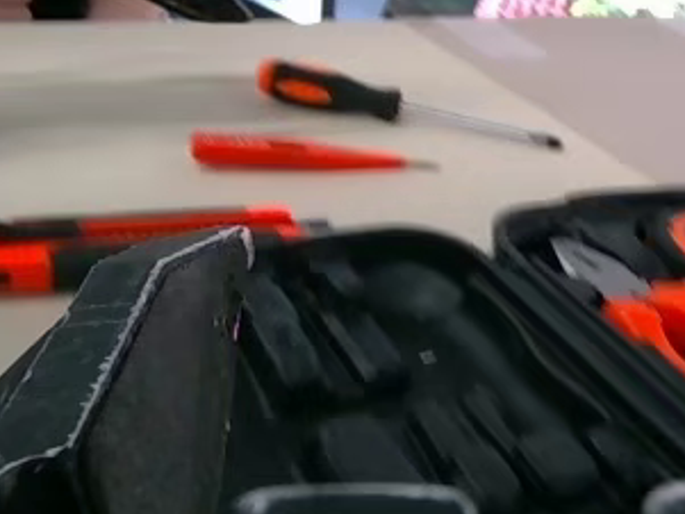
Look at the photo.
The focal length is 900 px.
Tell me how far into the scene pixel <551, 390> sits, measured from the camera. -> 27.1 centimetres or so.
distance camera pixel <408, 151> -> It's 49.6 centimetres away.
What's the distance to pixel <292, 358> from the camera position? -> Close to 27.7 centimetres.
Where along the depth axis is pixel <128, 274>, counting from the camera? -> Somewhere near 7.8 centimetres.
